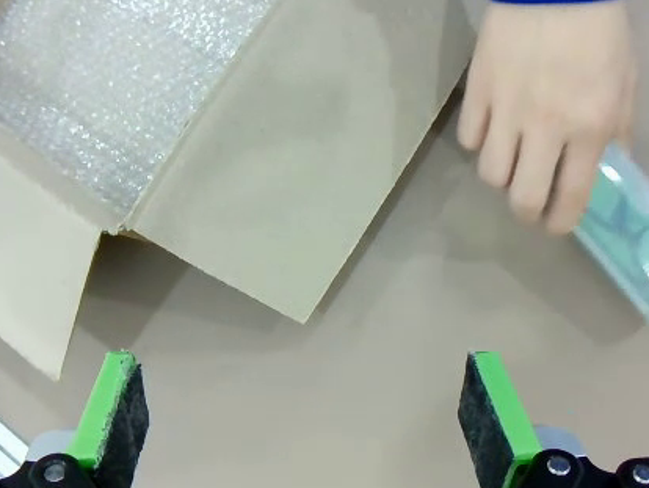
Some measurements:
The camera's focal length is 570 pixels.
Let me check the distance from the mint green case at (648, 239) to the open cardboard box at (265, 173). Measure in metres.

The straight-line distance between the mint green case at (648, 239) and the open cardboard box at (265, 173) is 0.23 metres.

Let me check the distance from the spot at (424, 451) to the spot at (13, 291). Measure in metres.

The straight-line distance between the spot at (424, 451) and the spot at (13, 291) is 0.29 metres.

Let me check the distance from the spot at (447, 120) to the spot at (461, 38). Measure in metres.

The straight-line distance between the spot at (447, 120) and the spot at (461, 38) is 0.06 metres.

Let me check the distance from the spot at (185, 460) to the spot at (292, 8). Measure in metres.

The straight-line distance between the spot at (185, 460) and the spot at (292, 8) is 0.30 metres.

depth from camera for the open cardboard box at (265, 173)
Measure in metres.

From the lens, the open cardboard box at (265, 173) is about 0.31 metres away.

